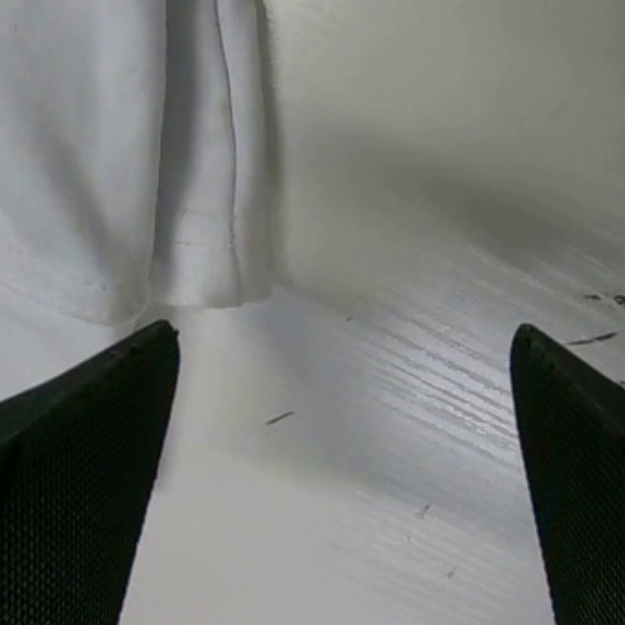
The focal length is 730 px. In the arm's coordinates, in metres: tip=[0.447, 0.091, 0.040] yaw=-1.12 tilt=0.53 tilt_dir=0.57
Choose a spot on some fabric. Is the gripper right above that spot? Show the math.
Fabric: pixel (15, 111)
Where the gripper would land: (353, 294)
Error right in the image ≈ -0.071 m
Error up in the image ≈ 0.044 m
Image right, in the arm's axes = (cos(yaw), sin(yaw)) = (cos(-1.12), sin(-1.12)) = (0.436, -0.900)
Image up, in the arm's axes = (-sin(yaw), cos(yaw)) = (0.900, 0.436)
Move = error right · image right + error up · image up = -0.071 · (0.436, -0.900) + 0.044 · (0.900, 0.436) = (0.009, 0.083) m
New position = tip + move = (0.447, 0.091) + (0.009, 0.083) = (0.456, 0.174) m
Length of the move = √(0.009² + 0.083²) = 0.083 m
Lined up (within 0.02 m)? 0.083 ≥ 0.02, so no
